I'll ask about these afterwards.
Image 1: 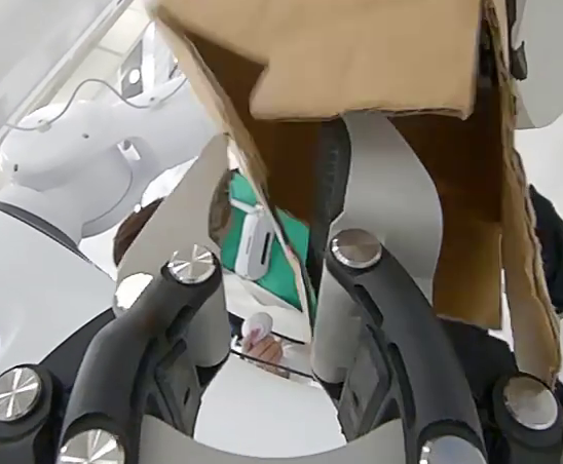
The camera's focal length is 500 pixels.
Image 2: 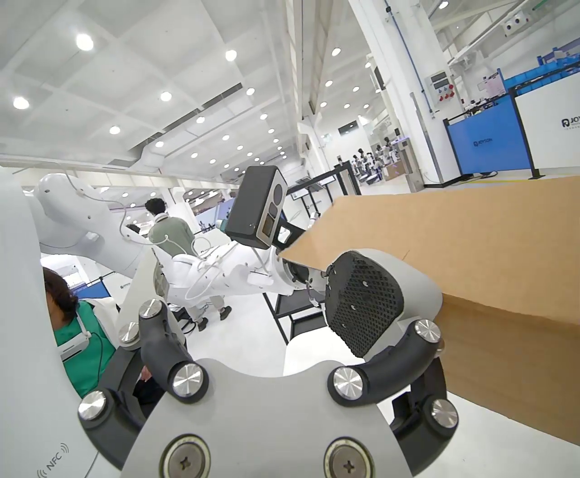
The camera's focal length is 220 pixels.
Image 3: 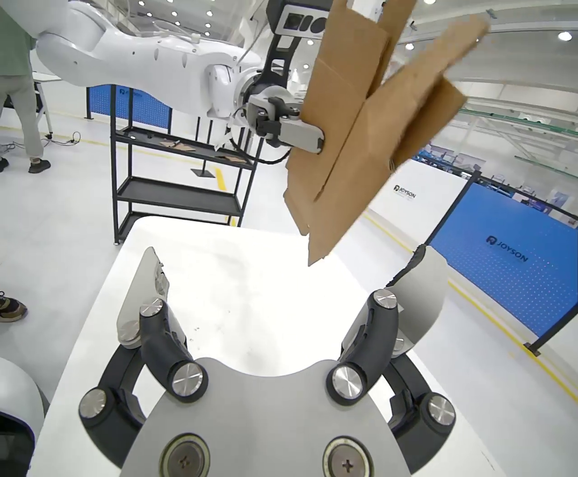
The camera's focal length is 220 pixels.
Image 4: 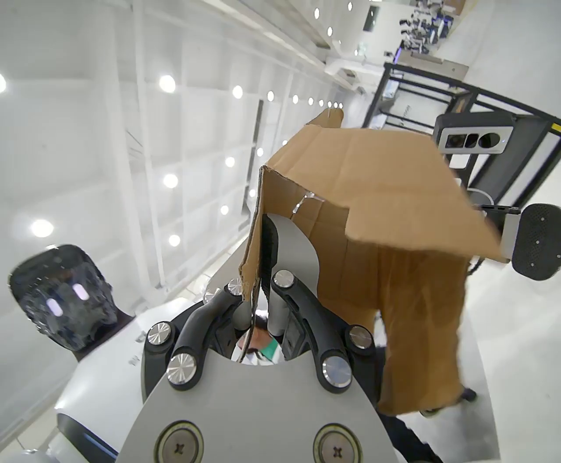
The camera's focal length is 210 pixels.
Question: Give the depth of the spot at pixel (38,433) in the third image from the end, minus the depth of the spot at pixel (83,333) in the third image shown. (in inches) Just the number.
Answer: -3.9

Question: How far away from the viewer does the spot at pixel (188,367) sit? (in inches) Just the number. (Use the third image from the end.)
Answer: 2.5

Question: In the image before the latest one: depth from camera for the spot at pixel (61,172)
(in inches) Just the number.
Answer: 74.3

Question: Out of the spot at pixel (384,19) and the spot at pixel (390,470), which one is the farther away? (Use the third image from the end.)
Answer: spot at pixel (384,19)

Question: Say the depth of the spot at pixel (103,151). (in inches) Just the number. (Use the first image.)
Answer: 18.6

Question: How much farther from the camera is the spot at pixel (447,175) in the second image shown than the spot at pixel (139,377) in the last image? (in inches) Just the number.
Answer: 120.2

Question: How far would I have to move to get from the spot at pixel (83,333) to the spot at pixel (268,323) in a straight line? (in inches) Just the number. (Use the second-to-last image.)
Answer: 10.8

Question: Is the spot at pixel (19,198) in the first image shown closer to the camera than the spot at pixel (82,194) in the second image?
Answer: No.

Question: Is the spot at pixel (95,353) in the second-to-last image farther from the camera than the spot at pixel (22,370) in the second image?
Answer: Yes.

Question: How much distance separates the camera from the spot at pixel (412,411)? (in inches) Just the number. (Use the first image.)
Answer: 2.8

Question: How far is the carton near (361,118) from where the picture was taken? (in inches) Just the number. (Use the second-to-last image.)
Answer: 5.3

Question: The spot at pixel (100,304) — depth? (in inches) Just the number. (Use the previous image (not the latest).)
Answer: 13.6

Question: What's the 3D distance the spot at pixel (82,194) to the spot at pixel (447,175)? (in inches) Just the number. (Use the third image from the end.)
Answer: 178.6

